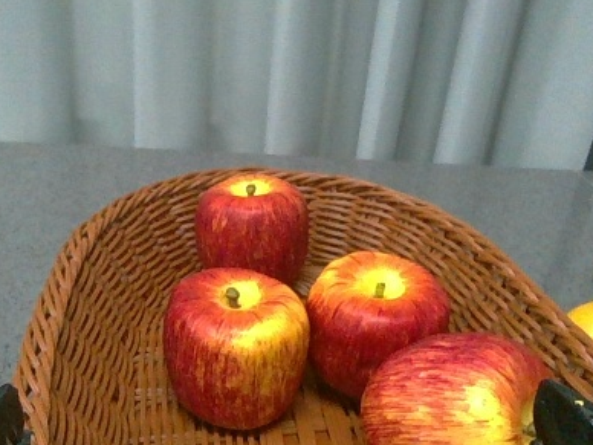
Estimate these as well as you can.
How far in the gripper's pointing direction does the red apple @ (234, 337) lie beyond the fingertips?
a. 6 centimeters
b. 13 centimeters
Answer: b
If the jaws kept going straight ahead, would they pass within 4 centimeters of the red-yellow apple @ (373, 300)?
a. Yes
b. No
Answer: b
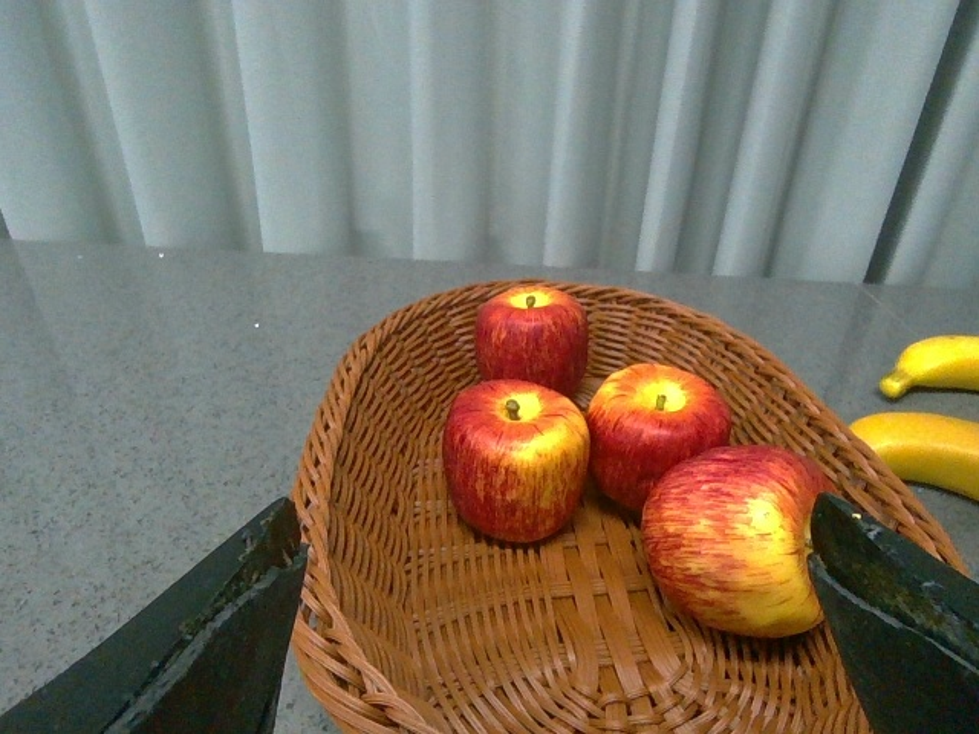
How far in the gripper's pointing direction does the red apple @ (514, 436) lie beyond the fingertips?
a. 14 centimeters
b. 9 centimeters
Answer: a
